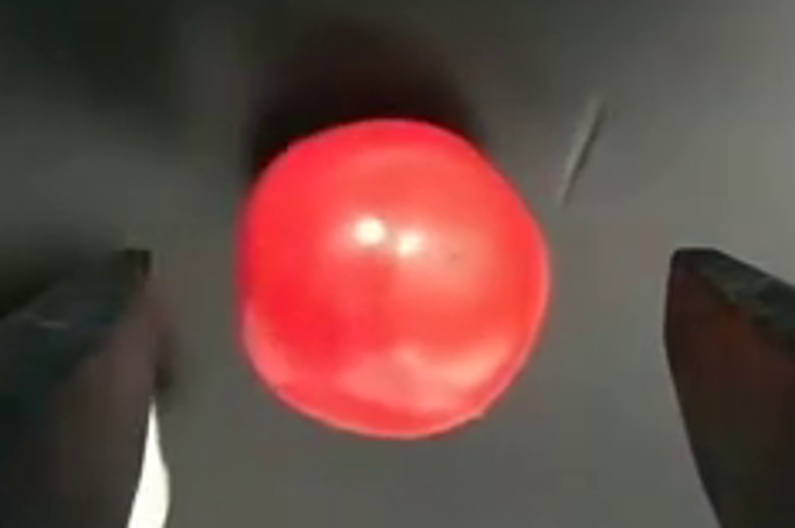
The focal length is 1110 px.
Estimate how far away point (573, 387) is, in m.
0.151
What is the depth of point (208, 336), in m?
0.145
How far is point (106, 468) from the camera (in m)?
0.088
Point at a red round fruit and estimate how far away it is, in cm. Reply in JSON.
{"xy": [397, 275], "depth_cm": 10.4}
